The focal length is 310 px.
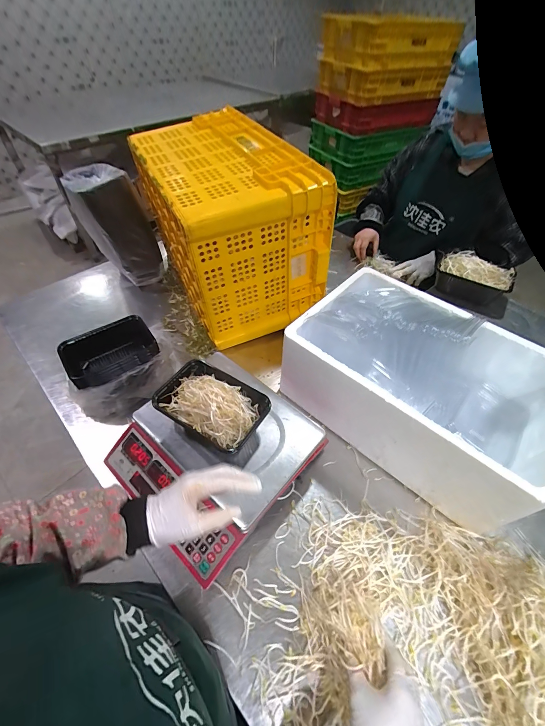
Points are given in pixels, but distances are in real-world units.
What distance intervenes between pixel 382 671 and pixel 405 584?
146 mm

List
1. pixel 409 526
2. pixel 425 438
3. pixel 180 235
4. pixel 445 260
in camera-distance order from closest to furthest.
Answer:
pixel 425 438 < pixel 409 526 < pixel 180 235 < pixel 445 260

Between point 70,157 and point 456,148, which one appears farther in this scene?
point 70,157

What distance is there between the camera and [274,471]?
1.702 ft

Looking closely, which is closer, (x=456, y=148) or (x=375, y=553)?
(x=375, y=553)

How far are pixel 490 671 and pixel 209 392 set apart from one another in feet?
1.80

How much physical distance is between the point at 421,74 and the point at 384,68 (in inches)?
9.74

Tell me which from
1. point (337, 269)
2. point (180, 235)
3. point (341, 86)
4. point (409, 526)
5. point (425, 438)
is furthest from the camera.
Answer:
point (341, 86)

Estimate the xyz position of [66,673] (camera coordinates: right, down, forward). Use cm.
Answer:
(-13.5, 20.4, 20.3)

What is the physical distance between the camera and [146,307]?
38.02 inches

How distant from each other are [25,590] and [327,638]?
1.342 feet

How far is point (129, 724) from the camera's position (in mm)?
207

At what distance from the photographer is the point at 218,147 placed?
0.76 m

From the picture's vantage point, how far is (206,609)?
48.4cm

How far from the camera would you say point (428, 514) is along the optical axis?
1.892ft

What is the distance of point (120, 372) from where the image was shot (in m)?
0.66

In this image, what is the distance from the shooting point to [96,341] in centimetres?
70.5

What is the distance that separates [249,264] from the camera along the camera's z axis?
2.226 feet

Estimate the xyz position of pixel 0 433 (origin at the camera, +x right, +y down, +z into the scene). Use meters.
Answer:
(-1.387, 0.362, 1.585)

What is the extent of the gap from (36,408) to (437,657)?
190.6cm

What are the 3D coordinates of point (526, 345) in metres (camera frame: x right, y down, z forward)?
(0.483, -0.033, 0.591)

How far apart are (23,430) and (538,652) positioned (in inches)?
79.23

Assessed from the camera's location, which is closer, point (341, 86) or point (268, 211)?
point (268, 211)
